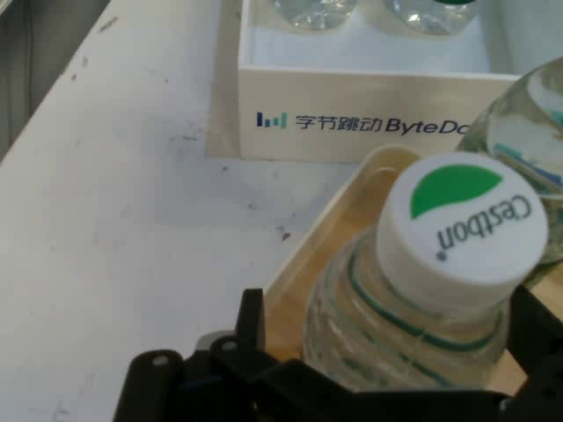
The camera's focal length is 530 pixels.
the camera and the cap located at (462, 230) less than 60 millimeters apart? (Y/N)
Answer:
N
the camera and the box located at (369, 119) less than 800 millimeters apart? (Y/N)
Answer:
Y
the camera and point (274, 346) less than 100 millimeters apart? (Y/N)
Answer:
N
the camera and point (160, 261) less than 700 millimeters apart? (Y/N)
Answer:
Y
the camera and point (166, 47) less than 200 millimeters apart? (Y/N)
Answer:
N
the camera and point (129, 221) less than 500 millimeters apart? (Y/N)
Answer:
Y
